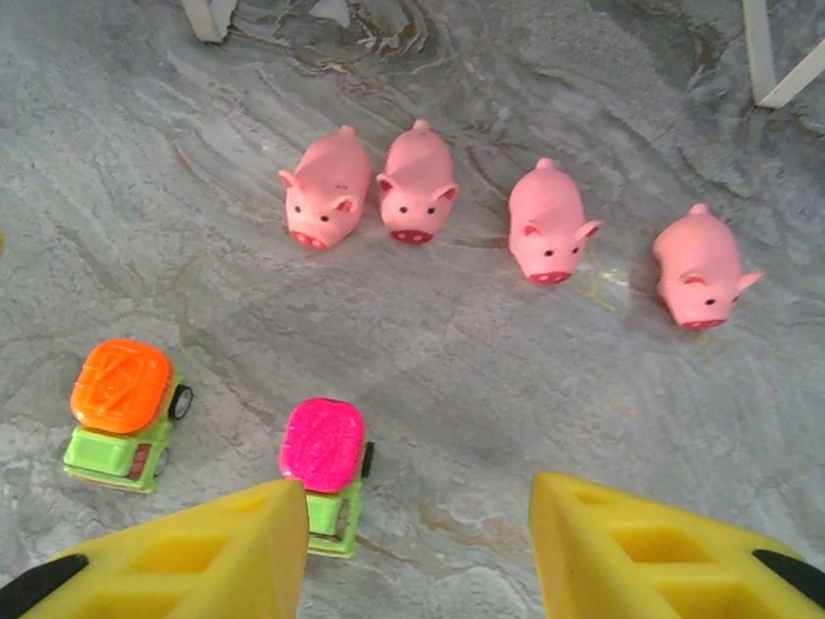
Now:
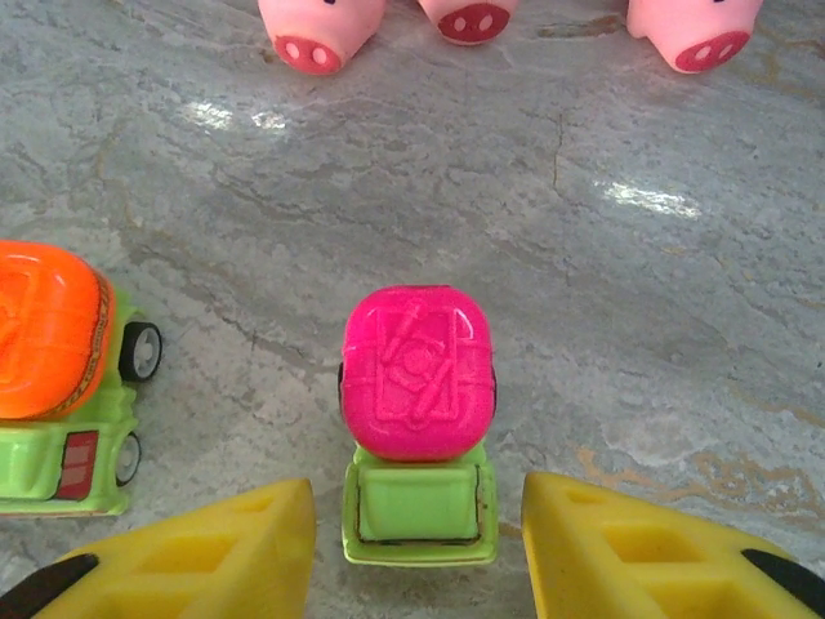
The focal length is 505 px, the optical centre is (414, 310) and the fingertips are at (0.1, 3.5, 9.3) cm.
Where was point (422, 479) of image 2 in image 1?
[314, 501]
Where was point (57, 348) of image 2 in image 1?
[145, 402]
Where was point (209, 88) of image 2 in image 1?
[248, 245]
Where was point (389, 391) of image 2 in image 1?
[304, 454]
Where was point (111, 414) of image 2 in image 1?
[158, 436]
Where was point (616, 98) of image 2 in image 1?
[493, 291]
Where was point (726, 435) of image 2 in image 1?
[510, 511]
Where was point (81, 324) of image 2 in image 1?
[158, 390]
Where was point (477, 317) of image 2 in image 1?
[358, 422]
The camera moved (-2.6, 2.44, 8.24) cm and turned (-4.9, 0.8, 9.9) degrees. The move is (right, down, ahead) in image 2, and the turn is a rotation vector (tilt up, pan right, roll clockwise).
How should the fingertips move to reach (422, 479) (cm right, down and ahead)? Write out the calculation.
Same point in image 1: (314, 501)
Lens distortion: small
With the camera's turn undone = (314, 501) rotated by (4.9, -0.8, -9.9) degrees = (340, 468)
Disparity in x = 340 - 422 = -82 px
Pixels from centre = 340 - 414 = -74 px
Depth = (focal length * move right - pixels from centre * move ahead) / disparity = (505 * (-2.6) - (-74) * 8.24) / (-82) = (-1313 - (-609.76)) / (-82) = -703.24 / (-82) = 8.6 cm
Right of the camera = (x - centre x) * depth / focal length = (422 - 414) * 8.6 / 505 = 0.1 cm
Down from the camera = (y - centre y) * depth / focal length = (479 - 310) * 8.6 / 505 = 2.9 cm
From the fingertips = (right, down, depth) - fingertips = (0.1, 2.9, 8.6) - (0.1, 3.5, 9.3) = (0.0, -0.6, -0.7) cm
Would the fingertips close on that exact spot? yes
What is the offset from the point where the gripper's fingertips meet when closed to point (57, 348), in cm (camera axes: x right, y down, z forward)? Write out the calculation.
Same point in image 1: (145, 402)
Lens distortion: small
With the camera's turn undone = (145, 402) rotated by (4.9, -0.8, -9.9) degrees = (156, 404)
Disparity in x = 156 - 57 = 99 px
Pixels from centre = 156 - 414 = -258 px
Depth = (focal length * move right - pixels from centre * move ahead) / disparity = (505 * (-2.6) - (-258) * 8.24) / 99 = (-1313 - (-2125.92)) / 99 = 812.92 / 99 = 8.2 cm
Right of the camera = (x - centre x) * depth / focal length = (57 - 414) * 8.2 / 505 = -5.8 cm
Down from the camera = (y - centre y) * depth / focal length = (348 - 310) * 8.2 / 505 = 0.6 cm
From the fingertips = (right, down, depth) - fingertips = (-5.8, 0.6, 8.2) - (0.1, 3.5, 9.3) = (-5.9, -2.9, -1.1) cm
Would the fingertips close on that exact spot? no
